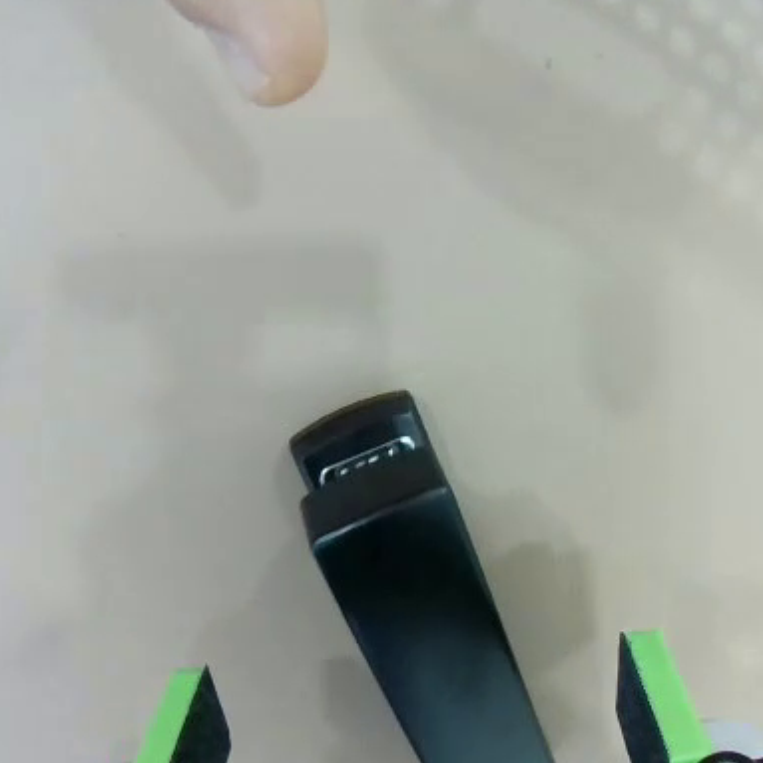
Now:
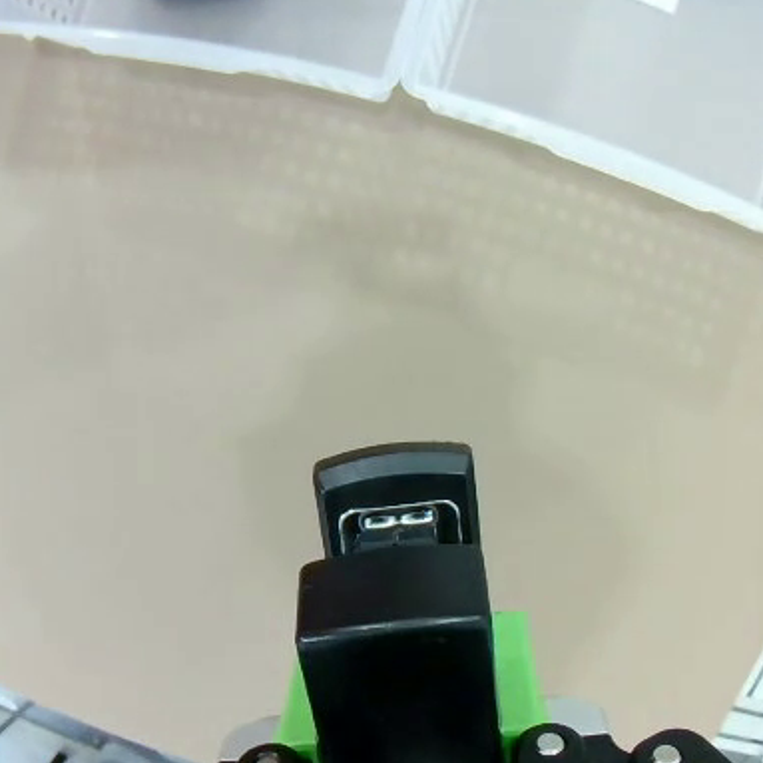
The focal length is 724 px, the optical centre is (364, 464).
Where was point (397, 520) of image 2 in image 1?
moved
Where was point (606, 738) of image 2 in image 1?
on the gripper
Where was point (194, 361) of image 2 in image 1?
[553, 410]
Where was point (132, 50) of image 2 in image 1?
out of view
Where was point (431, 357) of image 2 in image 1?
out of view
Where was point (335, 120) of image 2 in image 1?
out of view
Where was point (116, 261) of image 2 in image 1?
[430, 150]
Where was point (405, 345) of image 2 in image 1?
out of view
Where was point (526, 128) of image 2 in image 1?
out of view
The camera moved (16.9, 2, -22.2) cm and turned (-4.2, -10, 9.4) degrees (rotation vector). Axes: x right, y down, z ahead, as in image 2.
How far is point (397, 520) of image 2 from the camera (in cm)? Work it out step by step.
Same point in image 1: it moved, so can't triangulate
Depth ≈ 13.6 cm
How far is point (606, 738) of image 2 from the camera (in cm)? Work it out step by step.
Same point in image 1: it moves with the camera, so can't triangulate
Depth ≈ 10.7 cm
